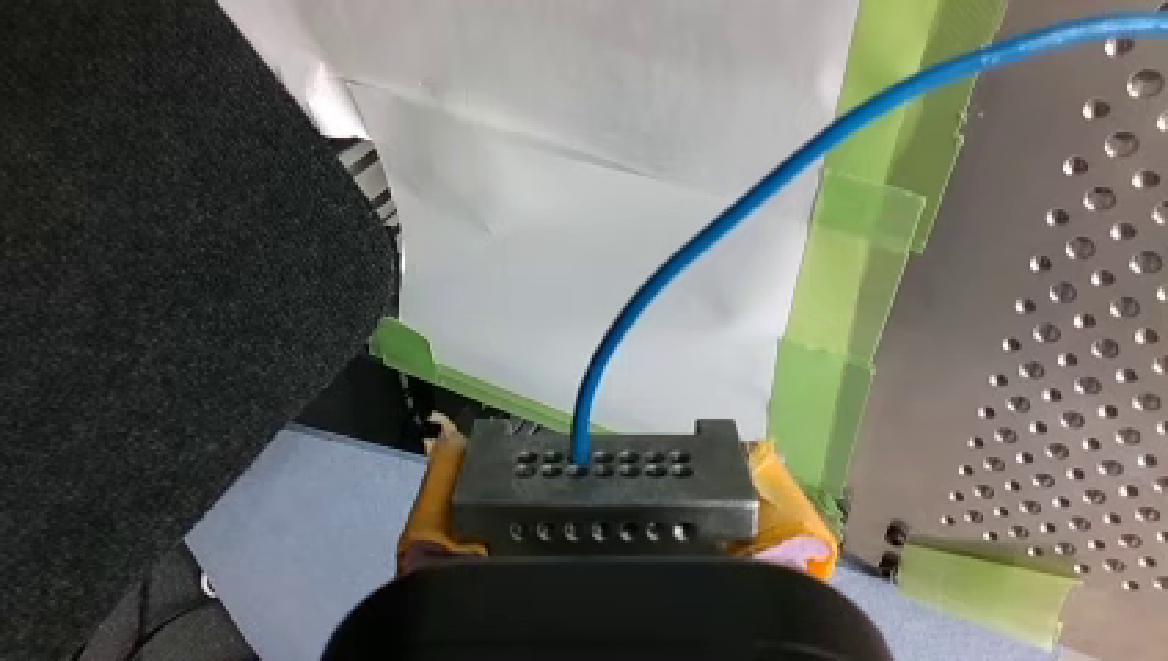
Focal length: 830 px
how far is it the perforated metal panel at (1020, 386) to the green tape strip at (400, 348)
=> about 391 mm
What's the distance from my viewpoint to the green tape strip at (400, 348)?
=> about 579 mm
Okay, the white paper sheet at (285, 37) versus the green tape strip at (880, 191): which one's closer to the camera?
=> the green tape strip
